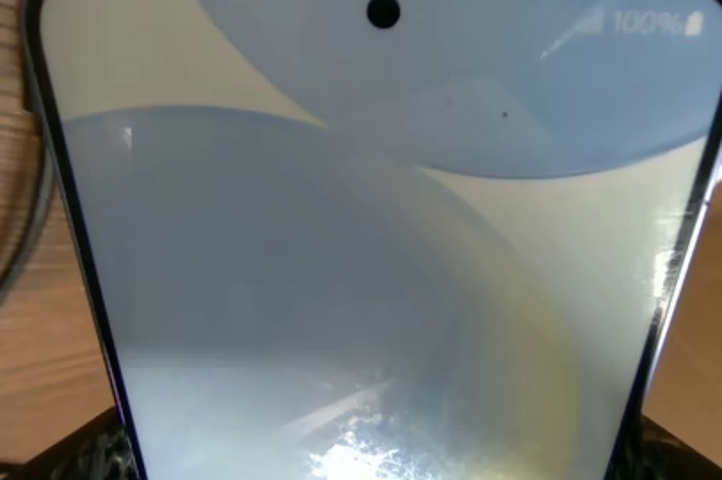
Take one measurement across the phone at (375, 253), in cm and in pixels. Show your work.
Actual span ≈ 7.3 cm
Endpoints: (77, 245), (685, 263)
Span in the image = √((685 - 77)² + (263 - 245)²) = 608 px
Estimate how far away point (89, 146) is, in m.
0.064
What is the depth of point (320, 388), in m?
0.080
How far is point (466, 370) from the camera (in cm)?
7.8
